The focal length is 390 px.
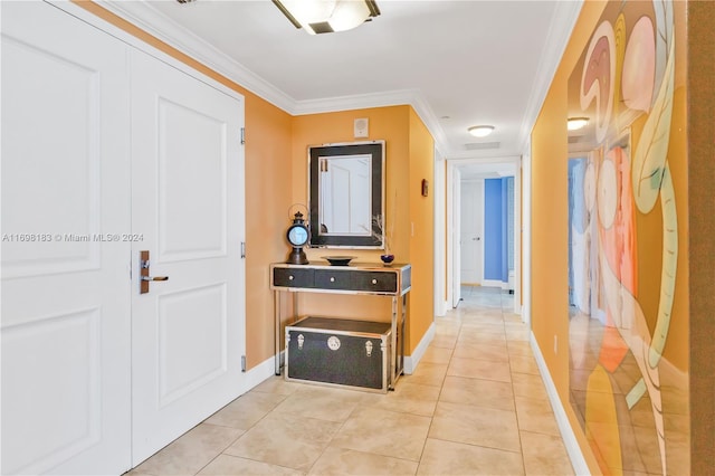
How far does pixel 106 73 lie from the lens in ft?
5.93

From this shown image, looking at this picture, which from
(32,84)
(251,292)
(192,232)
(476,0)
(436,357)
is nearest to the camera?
(32,84)

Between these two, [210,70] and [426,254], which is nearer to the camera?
[210,70]

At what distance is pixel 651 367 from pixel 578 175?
1055 millimetres

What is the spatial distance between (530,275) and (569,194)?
94.4 inches

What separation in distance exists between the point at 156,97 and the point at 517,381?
10.3 ft

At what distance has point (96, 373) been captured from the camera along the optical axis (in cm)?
176

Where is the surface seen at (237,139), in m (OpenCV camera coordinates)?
(-0.85, -0.70, 2.75)

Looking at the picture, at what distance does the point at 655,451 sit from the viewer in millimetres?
948

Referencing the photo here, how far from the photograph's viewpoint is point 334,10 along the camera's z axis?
1798 mm

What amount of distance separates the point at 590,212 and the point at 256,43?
6.82ft

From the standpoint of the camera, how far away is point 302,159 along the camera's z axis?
3543mm

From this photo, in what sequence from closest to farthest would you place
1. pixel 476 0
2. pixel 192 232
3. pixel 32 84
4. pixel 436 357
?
pixel 32 84, pixel 476 0, pixel 192 232, pixel 436 357

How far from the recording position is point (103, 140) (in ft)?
5.89

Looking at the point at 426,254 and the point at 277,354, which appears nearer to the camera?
the point at 277,354

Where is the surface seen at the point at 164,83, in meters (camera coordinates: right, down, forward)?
(-1.06, -0.85, 2.14)

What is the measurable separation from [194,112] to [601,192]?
2.19 meters

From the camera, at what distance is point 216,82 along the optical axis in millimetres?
2557

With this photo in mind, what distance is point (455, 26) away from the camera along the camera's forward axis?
2186 millimetres

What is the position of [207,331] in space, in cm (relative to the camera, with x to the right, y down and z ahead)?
(-96, 60, 249)

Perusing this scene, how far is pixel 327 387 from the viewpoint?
2.98 m

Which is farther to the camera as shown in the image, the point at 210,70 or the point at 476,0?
the point at 210,70

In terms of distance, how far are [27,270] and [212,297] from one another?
3.66 feet
